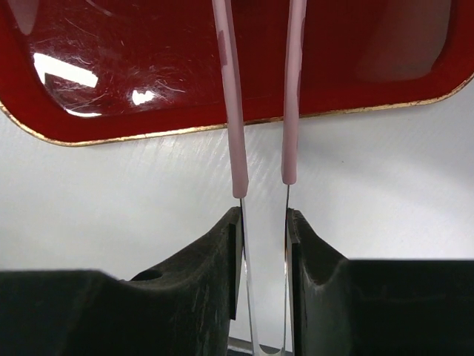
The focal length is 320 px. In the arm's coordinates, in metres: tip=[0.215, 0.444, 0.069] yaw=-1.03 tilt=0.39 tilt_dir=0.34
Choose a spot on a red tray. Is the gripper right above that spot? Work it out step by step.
Red tray: pixel (99, 70)
Going straight down, the gripper lands at: (262, 163)
Error right in the image ≈ -0.082 m
Error up in the image ≈ 0.058 m
Image right, in the arm's axes = (cos(yaw), sin(yaw)) = (cos(-1.03), sin(-1.03)) = (0.515, -0.857)
Image up, in the arm's axes = (-sin(yaw), cos(yaw)) = (0.857, 0.515)
Move = error right * image right + error up * image up = -0.082 * (0.515, -0.857) + 0.058 * (0.857, 0.515) = (0.007, 0.100) m
Goal = tip + move = (0.215, 0.444) + (0.007, 0.100) = (0.222, 0.544) m
Length of the move = sqrt(0.007^2 + 0.100^2) = 0.100 m
Lined up (within 0.02 m)? 0.100 >= 0.02, so no
